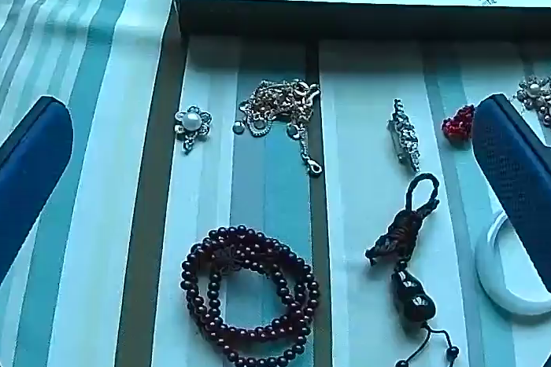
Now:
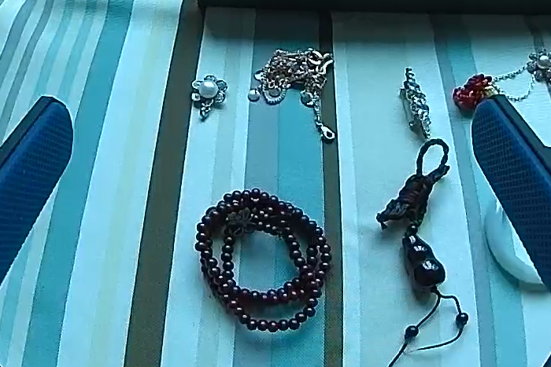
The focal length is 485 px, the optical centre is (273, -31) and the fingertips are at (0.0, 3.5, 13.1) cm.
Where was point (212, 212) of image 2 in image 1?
[197, 249]
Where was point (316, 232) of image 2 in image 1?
[303, 269]
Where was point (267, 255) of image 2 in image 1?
[254, 293]
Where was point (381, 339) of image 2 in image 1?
out of view
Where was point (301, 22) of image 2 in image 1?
[286, 51]
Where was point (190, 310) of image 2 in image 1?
[176, 347]
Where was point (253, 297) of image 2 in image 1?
[241, 335]
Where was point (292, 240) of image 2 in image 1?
[279, 277]
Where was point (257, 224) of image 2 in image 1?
[243, 262]
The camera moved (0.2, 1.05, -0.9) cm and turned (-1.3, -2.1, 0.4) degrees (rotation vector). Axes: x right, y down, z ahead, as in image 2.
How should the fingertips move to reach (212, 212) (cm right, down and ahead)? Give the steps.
Match in image 1: (197, 249)
Lens distortion: too large to triangulate
Estimated depth ≈ 21.2 cm
Right of the camera ≈ -3.0 cm
Down from the camera ≈ 11.7 cm
From the fingertips = (right, down, depth) - fingertips = (-3.0, 11.7, 21.2) - (0.0, 3.5, 13.1) = (-3.0, 8.2, 8.1) cm
Between the fingers? no
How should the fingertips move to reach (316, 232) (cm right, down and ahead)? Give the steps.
Match in image 1: (303, 269)
Lens distortion: too large to triangulate
Estimated depth ≈ 20.9 cm
Right of the camera ≈ 2.0 cm
Down from the camera ≈ 12.7 cm
From the fingertips = (right, down, depth) - fingertips = (2.0, 12.7, 20.9) - (0.0, 3.5, 13.1) = (2.0, 9.2, 7.8) cm
Between the fingers? no
